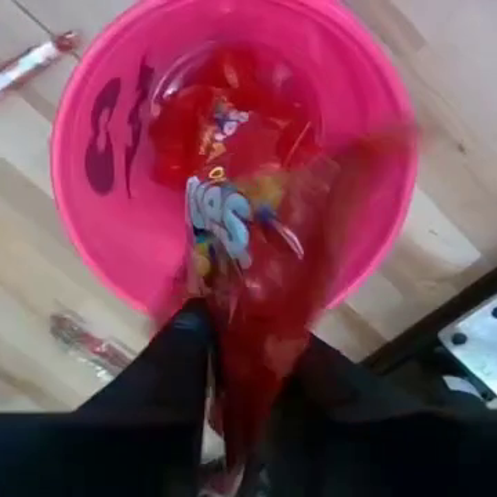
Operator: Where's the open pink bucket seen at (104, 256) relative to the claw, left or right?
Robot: left
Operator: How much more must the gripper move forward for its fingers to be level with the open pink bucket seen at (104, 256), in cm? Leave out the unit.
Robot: 9.7
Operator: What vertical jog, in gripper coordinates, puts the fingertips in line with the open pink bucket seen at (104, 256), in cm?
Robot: down by 2.2
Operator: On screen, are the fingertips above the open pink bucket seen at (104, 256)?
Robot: no
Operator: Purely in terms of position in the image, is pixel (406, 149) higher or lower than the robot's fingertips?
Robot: higher
